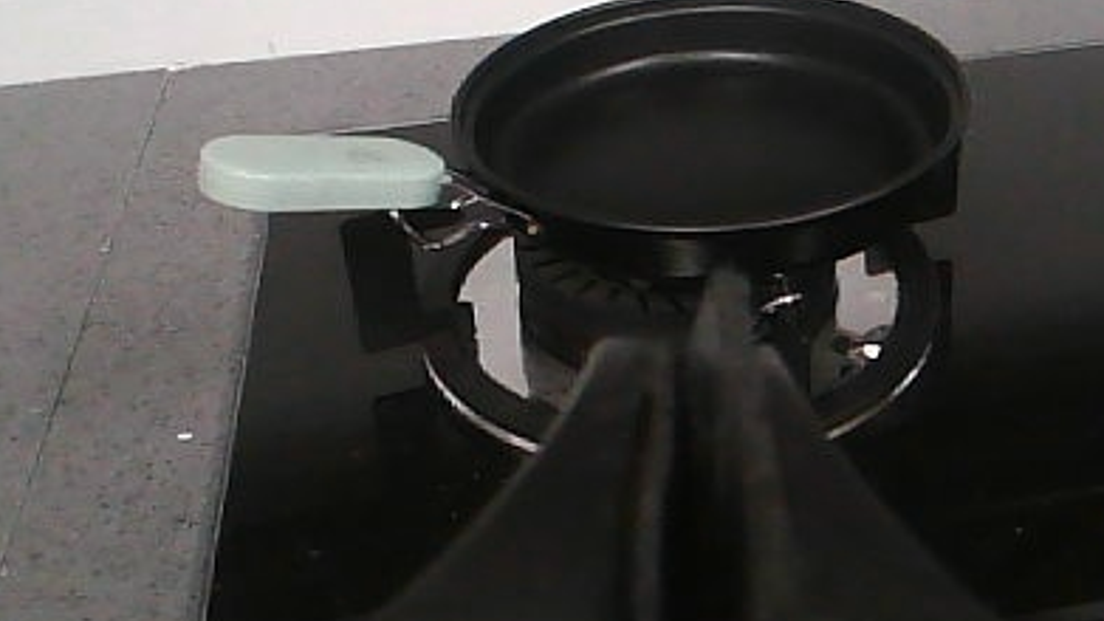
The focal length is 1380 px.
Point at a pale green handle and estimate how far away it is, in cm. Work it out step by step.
Position in the image: (261, 173)
Opposite edges: (199, 173), (444, 173)
Size in the image = 444 - 199 = 245 px
Physical size ~ 6.5 cm
Depth = focal length * physical size / size in the image = 1380 * 6.5 / 245 = 36.6 cm
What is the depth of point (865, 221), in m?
0.392
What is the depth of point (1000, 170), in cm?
57.1
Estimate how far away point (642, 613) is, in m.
0.081
